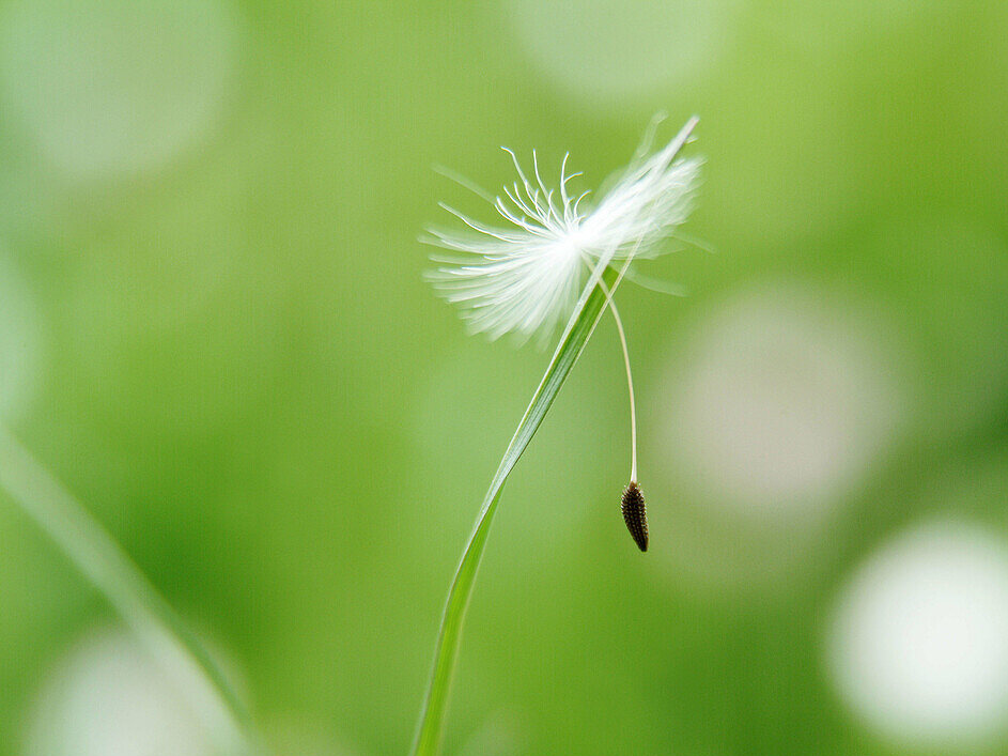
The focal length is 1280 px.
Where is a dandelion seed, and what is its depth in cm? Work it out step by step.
Pixel: (563, 256)
Edge pixels: (500, 337), (694, 118)
Span in the image = sqrt((694 - 500)^2 + (337 - 118)^2) = 293 px
Real span ≈ 1.5 cm
Depth = focal length * real span / span in the image = 1280 * 1.5 / 293 = 6.6 cm
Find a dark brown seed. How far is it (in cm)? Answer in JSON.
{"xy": [635, 514], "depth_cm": 5.4}
